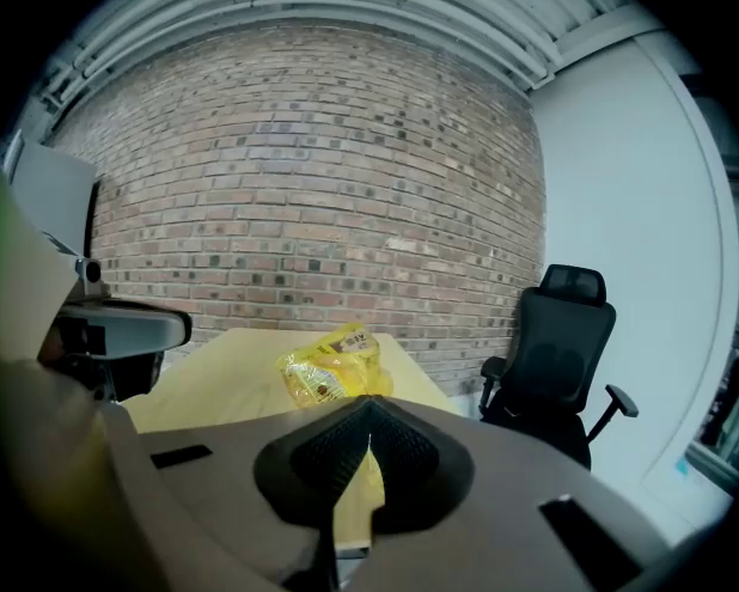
**Along the camera's depth axis, how much farther is the spot at pixel (x=483, y=276) than the spot at pixel (x=377, y=248)? Answer in a sentence.**
Along the optical axis, the spot at pixel (x=483, y=276) is offset behind the spot at pixel (x=377, y=248) by 125 millimetres.

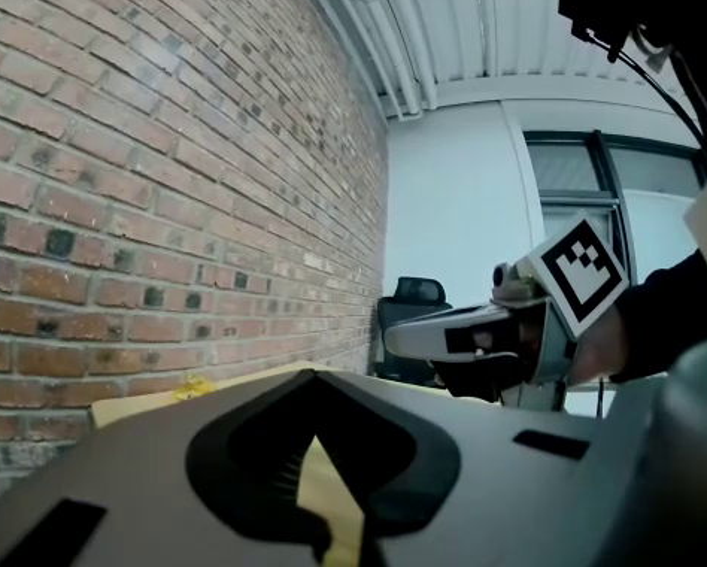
**Along the camera's depth axis, how much farther is the spot at pixel (x=190, y=230) than the spot at pixel (x=136, y=252)? Answer in a sentence.**
Along the optical axis, the spot at pixel (x=190, y=230) is offset behind the spot at pixel (x=136, y=252) by 94 millimetres.

